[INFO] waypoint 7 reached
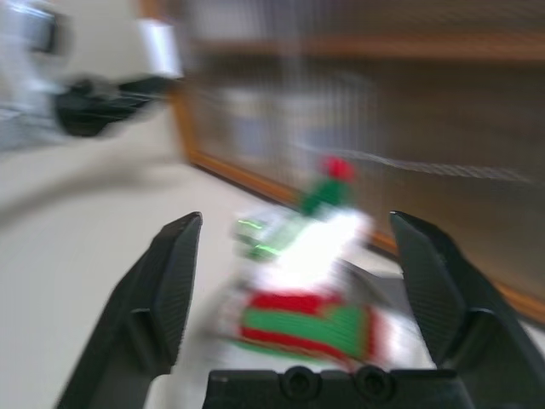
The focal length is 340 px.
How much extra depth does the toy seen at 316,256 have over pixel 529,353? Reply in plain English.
In this image, the toy seen at 316,256 is behind pixel 529,353 by roughly 0.109 m.
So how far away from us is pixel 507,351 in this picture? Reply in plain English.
The image puts pixel 507,351 at a depth of 0.063 m.
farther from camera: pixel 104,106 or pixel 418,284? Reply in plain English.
When pixel 104,106 and pixel 418,284 are compared by camera distance, the farther is pixel 104,106.
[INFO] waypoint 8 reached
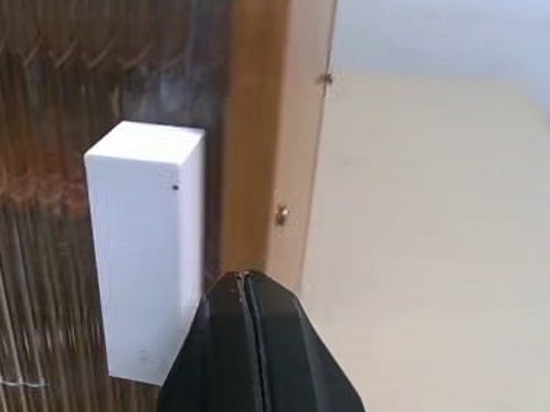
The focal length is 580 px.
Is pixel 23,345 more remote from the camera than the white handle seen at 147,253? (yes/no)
Yes
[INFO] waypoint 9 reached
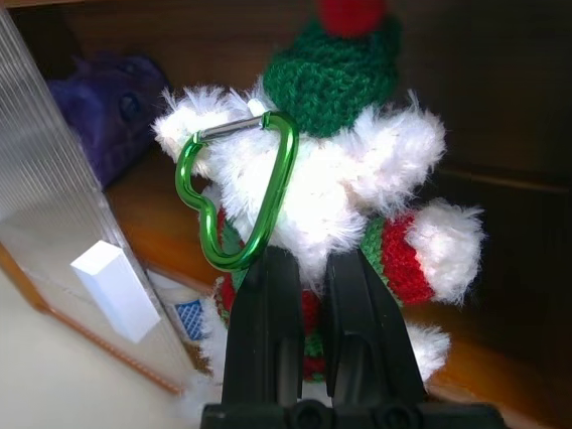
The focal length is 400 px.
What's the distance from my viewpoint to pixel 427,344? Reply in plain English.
Pixel 427,344 is at a depth of 0.126 m.
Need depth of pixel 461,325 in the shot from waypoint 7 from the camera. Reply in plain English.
In camera coordinates, pixel 461,325 in the shot from waypoint 7 has a depth of 0.069 m.
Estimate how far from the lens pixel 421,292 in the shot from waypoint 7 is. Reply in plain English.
The camera sees pixel 421,292 in the shot from waypoint 7 at a depth of 0.087 m.
